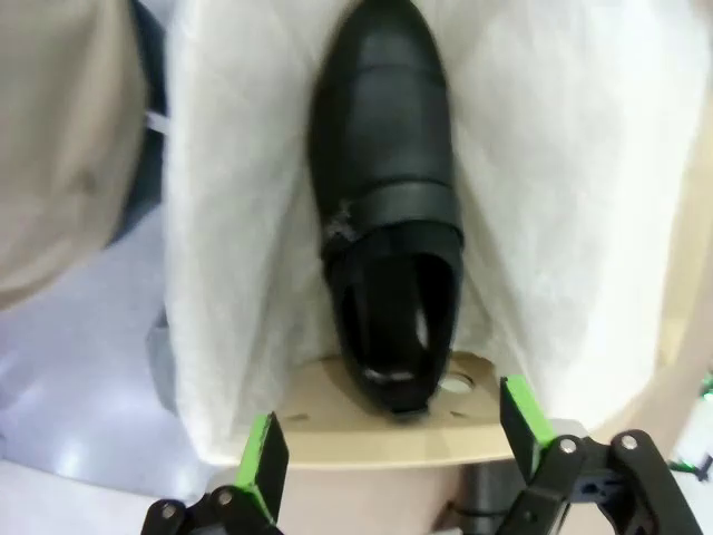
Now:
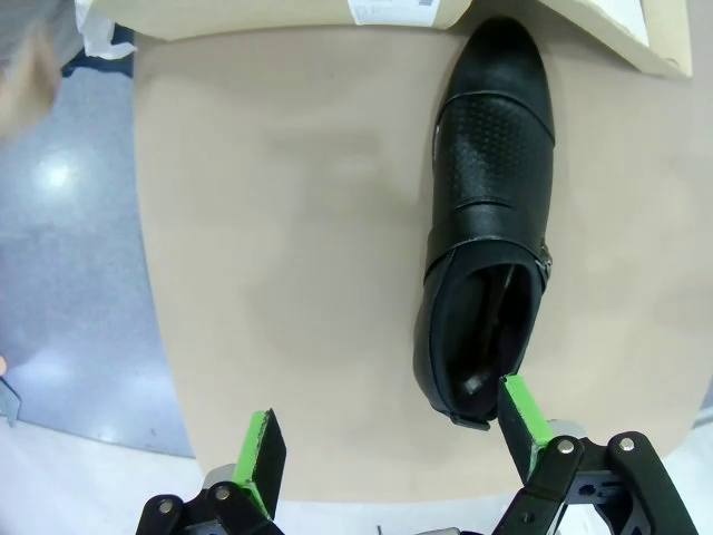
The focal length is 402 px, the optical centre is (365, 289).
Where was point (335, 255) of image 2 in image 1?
[373, 500]
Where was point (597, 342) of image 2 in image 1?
hidden
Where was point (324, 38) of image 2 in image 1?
hidden
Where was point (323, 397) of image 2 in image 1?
out of view
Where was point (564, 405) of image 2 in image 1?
out of view
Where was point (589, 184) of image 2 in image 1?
hidden
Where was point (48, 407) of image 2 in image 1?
[35, 450]
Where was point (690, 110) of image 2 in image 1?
[656, 373]
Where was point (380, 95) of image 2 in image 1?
hidden
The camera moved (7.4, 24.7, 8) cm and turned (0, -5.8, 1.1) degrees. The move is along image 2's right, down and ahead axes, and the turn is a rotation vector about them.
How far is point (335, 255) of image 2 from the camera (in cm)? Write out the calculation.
Match in image 1: (373, 500)
Lens distortion: too large to triangulate
Depth ≈ 30.2 cm
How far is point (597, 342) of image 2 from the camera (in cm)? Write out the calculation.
Match in image 1: hidden, so can't triangulate
Depth ≈ 32.7 cm
